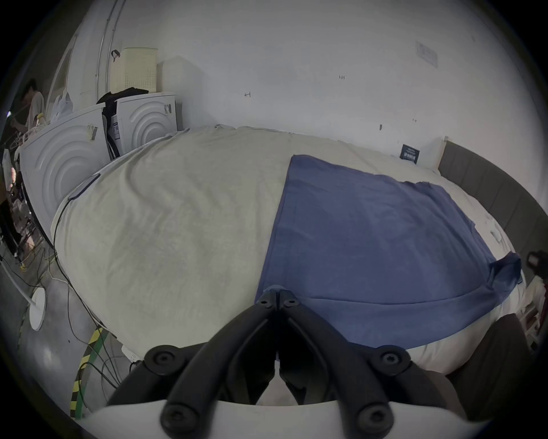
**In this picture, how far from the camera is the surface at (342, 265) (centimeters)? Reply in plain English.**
The surface at (342, 265) sits about 17.9 centimetres away.

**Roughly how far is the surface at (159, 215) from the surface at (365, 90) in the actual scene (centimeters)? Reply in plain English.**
It's about 129.5 centimetres.

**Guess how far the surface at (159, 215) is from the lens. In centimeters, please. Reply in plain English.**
21.7 centimetres or so.

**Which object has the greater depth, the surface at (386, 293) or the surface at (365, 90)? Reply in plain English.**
It would be the surface at (365, 90).

